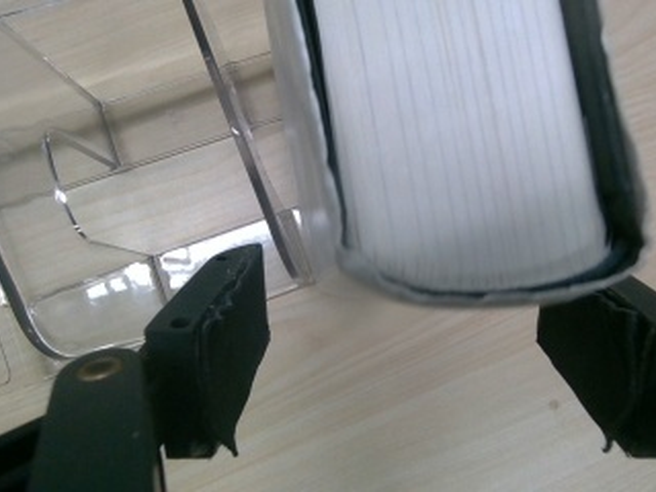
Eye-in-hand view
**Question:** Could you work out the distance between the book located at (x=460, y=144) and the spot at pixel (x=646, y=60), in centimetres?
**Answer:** Approx. 31 cm.

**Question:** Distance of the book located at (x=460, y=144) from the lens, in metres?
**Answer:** Approx. 0.07 m.

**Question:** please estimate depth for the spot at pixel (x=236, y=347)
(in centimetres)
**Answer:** Approx. 9 cm.

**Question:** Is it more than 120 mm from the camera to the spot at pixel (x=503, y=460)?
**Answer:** Yes.

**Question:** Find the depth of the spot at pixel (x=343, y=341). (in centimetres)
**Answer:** Approx. 26 cm.

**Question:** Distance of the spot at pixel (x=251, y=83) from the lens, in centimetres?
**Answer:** Approx. 27 cm.

